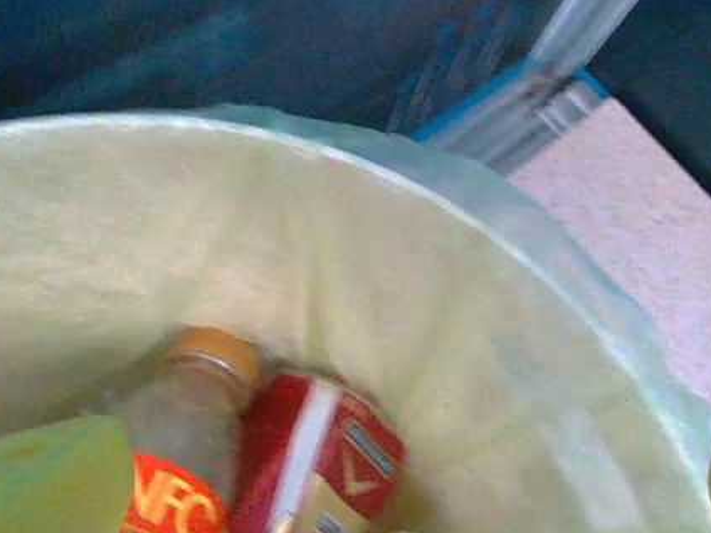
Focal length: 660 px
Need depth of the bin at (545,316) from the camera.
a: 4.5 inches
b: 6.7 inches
b: 6.7 inches
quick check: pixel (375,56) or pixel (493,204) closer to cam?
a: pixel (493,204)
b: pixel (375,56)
a: pixel (493,204)
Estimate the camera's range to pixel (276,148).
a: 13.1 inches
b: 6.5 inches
b: 6.5 inches
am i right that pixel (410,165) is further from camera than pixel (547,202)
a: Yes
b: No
b: No
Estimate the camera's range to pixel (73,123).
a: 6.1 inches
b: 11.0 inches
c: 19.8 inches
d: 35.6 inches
a: 6.1 inches
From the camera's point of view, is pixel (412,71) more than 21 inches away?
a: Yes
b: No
b: No
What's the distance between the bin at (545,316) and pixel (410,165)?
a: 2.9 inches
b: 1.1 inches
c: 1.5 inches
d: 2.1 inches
d: 2.1 inches
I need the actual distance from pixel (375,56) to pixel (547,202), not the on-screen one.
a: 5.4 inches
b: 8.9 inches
b: 8.9 inches
